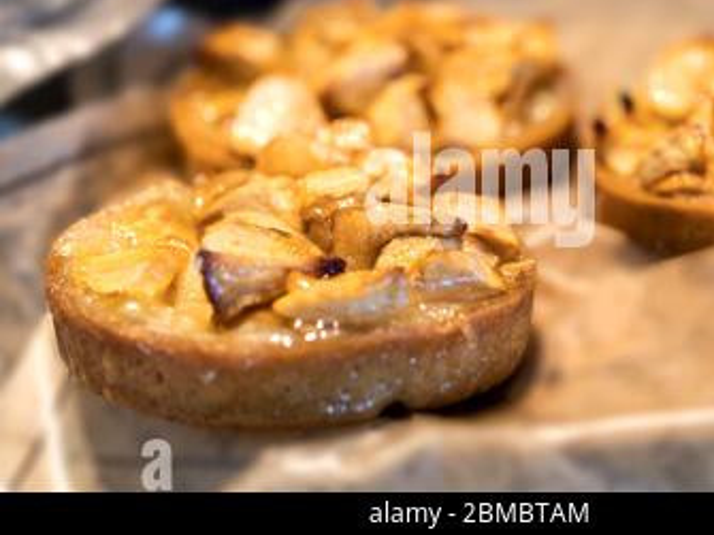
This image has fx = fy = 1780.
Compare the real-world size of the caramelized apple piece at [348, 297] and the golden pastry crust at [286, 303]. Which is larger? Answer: The golden pastry crust
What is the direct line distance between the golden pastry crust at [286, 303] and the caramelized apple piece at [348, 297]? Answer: 13 mm
